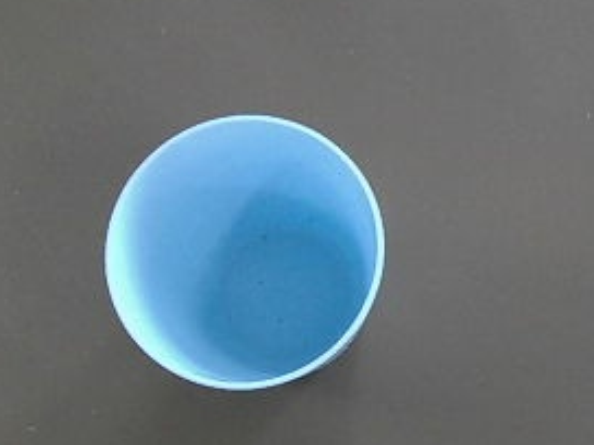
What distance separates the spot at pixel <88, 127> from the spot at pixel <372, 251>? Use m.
0.142 m

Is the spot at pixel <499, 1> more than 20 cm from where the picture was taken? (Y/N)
Y

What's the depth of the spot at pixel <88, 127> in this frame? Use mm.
390 mm

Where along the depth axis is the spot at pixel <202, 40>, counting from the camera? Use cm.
39.3 cm

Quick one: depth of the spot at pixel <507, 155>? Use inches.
14.4 in

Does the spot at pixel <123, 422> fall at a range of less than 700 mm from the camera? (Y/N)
Y

